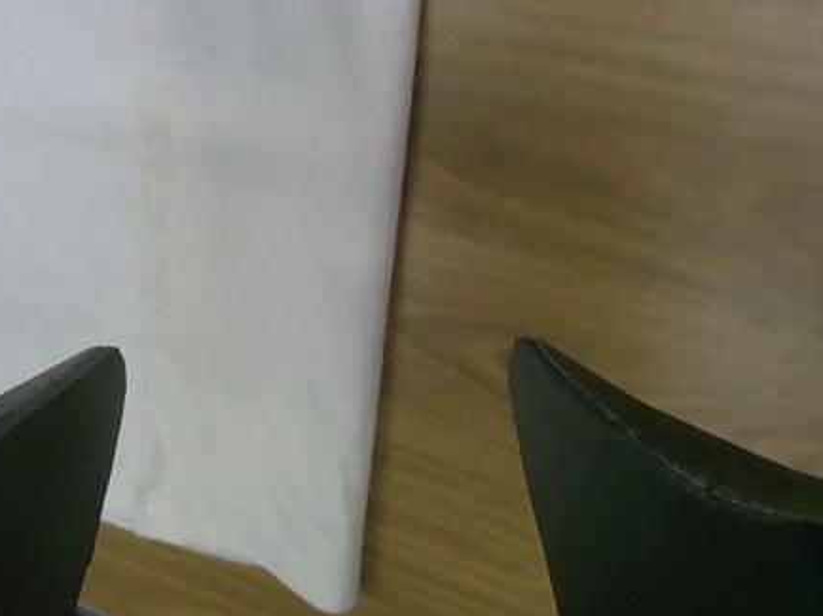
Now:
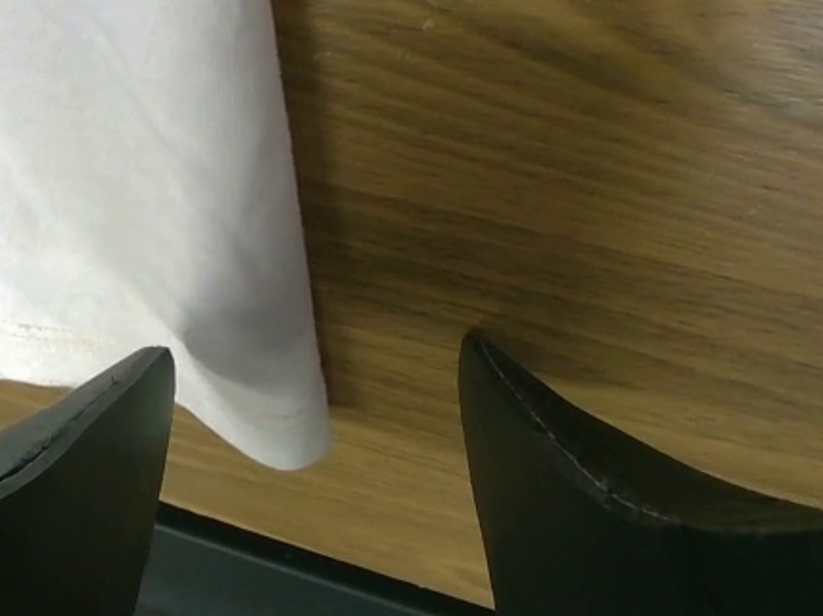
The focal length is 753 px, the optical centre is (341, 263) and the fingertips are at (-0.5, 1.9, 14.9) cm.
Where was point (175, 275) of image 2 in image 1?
[295, 476]
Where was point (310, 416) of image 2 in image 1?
[351, 576]
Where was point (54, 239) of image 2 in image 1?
[227, 449]
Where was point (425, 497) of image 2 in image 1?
out of view
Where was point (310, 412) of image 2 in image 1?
[351, 573]
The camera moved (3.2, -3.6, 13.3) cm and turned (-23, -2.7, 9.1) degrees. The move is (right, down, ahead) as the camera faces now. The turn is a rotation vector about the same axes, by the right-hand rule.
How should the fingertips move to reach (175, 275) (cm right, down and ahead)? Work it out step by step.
In image 1: (295, 476)
Lens distortion: small
Without the rotation = (295, 476) rotated by (23, 2.7, -9.1) degrees = (341, 171)
Parallax in x = 341 - 175 = 166 px
Pixels from centre = 341 - 341 = 0 px
Depth = (focal length * move right - pixels from centre * move ahead) / parallax = (753 * 3.2 - 0 * 13.3) / 166 = (2409.6 - 0) / 166 = 2409.6 / 166 = 14.5 cm
Right of the camera = (x - centre x) * depth / focal length = (175 - 341) * 14.5 / 753 = -3.2 cm
Down from the camera = (y - centre y) * depth / focal length = (275 - 263) * 14.5 / 753 = 0.2 cm
From the fingertips = (right, down, depth) - fingertips = (-3.2, 0.2, 14.5) - (-0.5, 1.9, 14.9) = (-2.7, -1.7, -0.4) cm
If I closed now, would that point be between the fingertips? maybe
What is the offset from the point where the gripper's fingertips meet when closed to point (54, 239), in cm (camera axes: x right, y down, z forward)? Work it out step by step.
In image 1: (227, 449)
Lens distortion: small
Without the rotation = (227, 449) rotated by (23, 2.7, -9.1) degrees = (271, 156)
Parallax in x = 271 - 54 = 217 px
Pixels from centre = 271 - 341 = -70 px
Depth = (focal length * move right - pixels from centre * move ahead) / parallax = (753 * 3.2 - (-70) * 13.3) / 217 = (2409.6 - (-931)) / 217 = 3340.6 / 217 = 15.4 cm
Right of the camera = (x - centre x) * depth / focal length = (54 - 341) * 15.4 / 753 = -5.9 cm
Down from the camera = (y - centre y) * depth / focal length = (239 - 263) * 15.4 / 753 = -0.5 cm
From the fingertips = (right, down, depth) - fingertips = (-5.9, -0.5, 15.4) - (-0.5, 1.9, 14.9) = (-5.4, -2.4, 0.5) cm
If I closed now, would that point be between the fingertips? no
